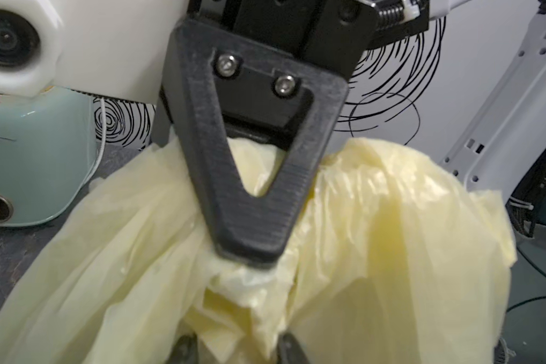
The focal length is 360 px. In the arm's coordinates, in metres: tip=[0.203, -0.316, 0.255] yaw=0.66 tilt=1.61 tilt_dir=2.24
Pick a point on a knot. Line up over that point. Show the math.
Knot: at (238, 304)
Going straight down, the gripper lands at: (234, 348)
Gap right in the image ≈ -0.001 m
Gap up in the image ≈ -0.005 m, after correcting for the viewing angle (in raw pixels, the point is above the landing spot)
Image right, in the arm's axes = (cos(yaw), sin(yaw)) = (cos(0.66), sin(0.66)) = (0.790, 0.613)
Image up, in the arm's axes = (-sin(yaw), cos(yaw)) = (-0.613, 0.790)
Move = gap right · image right + gap up · image up = -0.001 · (0.790, 0.613) + (-0.005) · (-0.613, 0.790) = (0.002, -0.005) m
New position = tip + move = (0.203, -0.316) + (0.002, -0.005) = (0.205, -0.321) m
Length of the move = √(0.002² + (-0.005)²) = 0.005 m
Lined up before the move (within 0.02 m)? 0.005 < 0.02, so yes
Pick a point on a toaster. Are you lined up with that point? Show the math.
Toaster: at (13, 165)
Going straight down, the gripper lands at: (234, 348)
Gap right in the image ≈ -0.248 m
Gap up in the image ≈ 0.318 m
Image right, in the arm's axes = (cos(yaw), sin(yaw)) = (cos(0.66), sin(0.66)) = (0.790, 0.613)
Image up, in the arm's axes = (-sin(yaw), cos(yaw)) = (-0.613, 0.790)
Move = gap right · image right + gap up · image up = -0.248 · (0.790, 0.613) + 0.318 · (-0.613, 0.790) = (-0.391, 0.099) m
New position = tip + move = (0.203, -0.316) + (-0.391, 0.099) = (-0.188, -0.217) m
Length of the move = √((-0.391)² + 0.099²) = 0.403 m
Lined up (within 0.02 m)? 0.403 ≥ 0.02, so no
